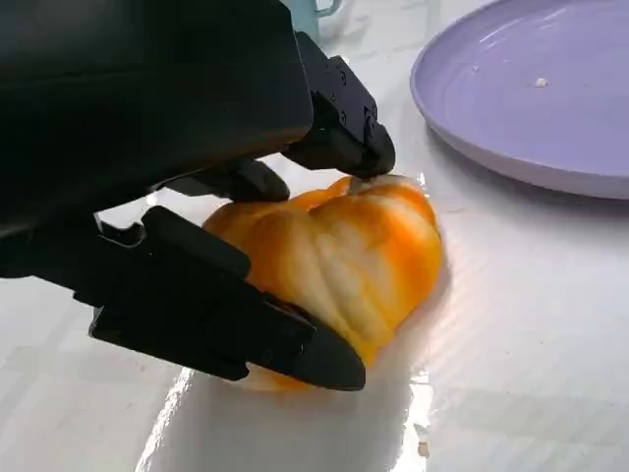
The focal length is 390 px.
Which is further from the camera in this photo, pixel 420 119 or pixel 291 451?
pixel 420 119

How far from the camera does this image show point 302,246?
4.57 inches

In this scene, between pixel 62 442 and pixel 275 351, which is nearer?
pixel 275 351

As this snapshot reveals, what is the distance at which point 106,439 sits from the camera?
15.0 cm

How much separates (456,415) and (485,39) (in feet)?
0.735

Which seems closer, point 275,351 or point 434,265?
point 275,351

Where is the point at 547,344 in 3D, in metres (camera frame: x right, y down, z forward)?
(0.073, 0.034, 0.122)

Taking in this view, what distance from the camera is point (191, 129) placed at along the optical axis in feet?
0.213

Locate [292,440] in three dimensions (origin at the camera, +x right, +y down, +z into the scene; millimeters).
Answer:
(-9, 67, 127)

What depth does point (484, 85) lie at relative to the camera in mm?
219

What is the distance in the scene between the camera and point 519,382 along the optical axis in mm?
118

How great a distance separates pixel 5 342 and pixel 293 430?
183 mm

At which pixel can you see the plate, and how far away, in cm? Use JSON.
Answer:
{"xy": [531, 98], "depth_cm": 20.2}

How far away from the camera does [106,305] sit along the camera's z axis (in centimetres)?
7.8

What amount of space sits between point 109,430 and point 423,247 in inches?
5.54

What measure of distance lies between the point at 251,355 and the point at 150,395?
0.297 ft

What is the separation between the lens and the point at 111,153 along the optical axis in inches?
2.23

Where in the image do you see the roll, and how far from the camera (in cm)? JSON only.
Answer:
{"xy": [334, 256], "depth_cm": 11.9}

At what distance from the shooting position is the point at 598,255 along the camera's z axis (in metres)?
0.137
